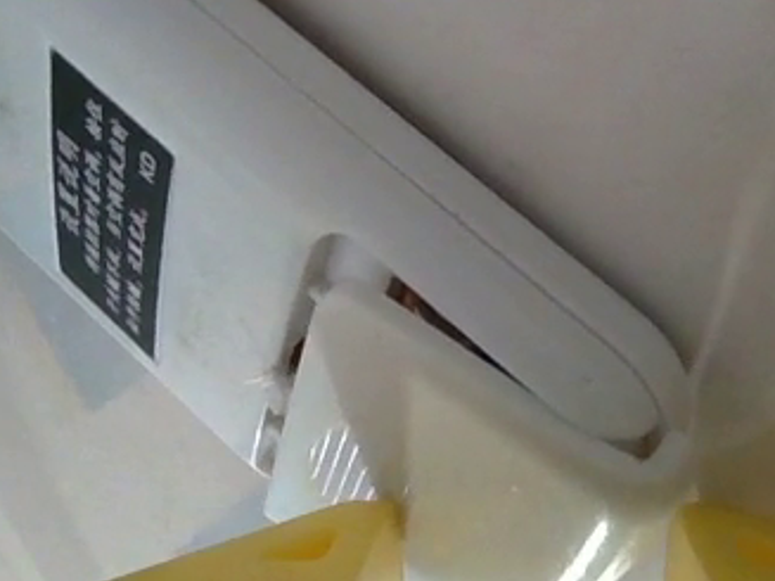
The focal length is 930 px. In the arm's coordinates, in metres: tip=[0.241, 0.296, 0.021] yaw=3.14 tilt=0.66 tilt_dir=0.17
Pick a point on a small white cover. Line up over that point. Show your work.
Small white cover: pixel (482, 520)
Going straight down, the gripper lands at: (537, 544)
Offset right in the picture ≈ -0.001 m
Offset up in the picture ≈ 0.009 m
Picture right, in the arm's axes = (cos(yaw), sin(yaw)) = (cos(3.14), sin(3.14)) = (-1.000, 0.002)
Picture up, in the arm's axes = (-sin(yaw), cos(yaw)) = (-0.002, -1.000)
Move = offset right · picture right + offset up · picture up = -0.001 · (-1.000, 0.002) + 0.009 · (-0.002, -1.000) = (0.001, -0.009) m
Goal = tip + move = (0.241, 0.296) + (0.001, -0.009) = (0.242, 0.287) m
Length of the move = √(0.001² + (-0.009)²) = 0.009 m
Lined up before the move (within 0.02 m)? 0.009 < 0.02, so yes
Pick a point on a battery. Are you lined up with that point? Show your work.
Battery: pixel (415, 314)
Going straight down, the gripper lands at: (537, 544)
Offset right in the picture ≈ -0.009 m
Offset up in the picture ≈ 0.028 m
Picture right, in the arm's axes = (cos(yaw), sin(yaw)) = (cos(3.14), sin(3.14)) = (-1.000, 0.002)
Picture up, in the arm's axes = (-sin(yaw), cos(yaw)) = (-0.002, -1.000)
Move = offset right · picture right + offset up · picture up = -0.009 · (-1.000, 0.002) + 0.028 · (-0.002, -1.000) = (0.009, -0.028) m
Goal = tip + move = (0.241, 0.296) + (0.009, -0.028) = (0.250, 0.268) m
Length of the move = √(0.009² + (-0.028)²) = 0.029 m
Lined up (within 0.02 m)? 0.029 ≥ 0.02, so no
